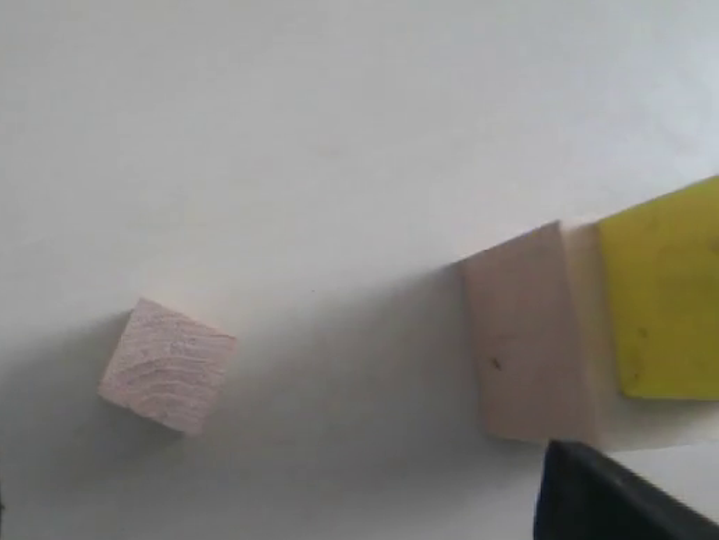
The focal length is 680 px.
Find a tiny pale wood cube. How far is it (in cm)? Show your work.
Position in the image: (163, 376)
Edges: (118, 345), (219, 390)
Apparent size = √((219 - 118)² + (390 - 345)²) = 111 px
Real size ≈ 3.8 cm
Depth = focal length × real size / apparent size = 680 × 3.8 / 111 = 23.3 cm
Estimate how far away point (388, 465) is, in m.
0.288
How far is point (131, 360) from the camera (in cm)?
23.6
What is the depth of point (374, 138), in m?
0.307
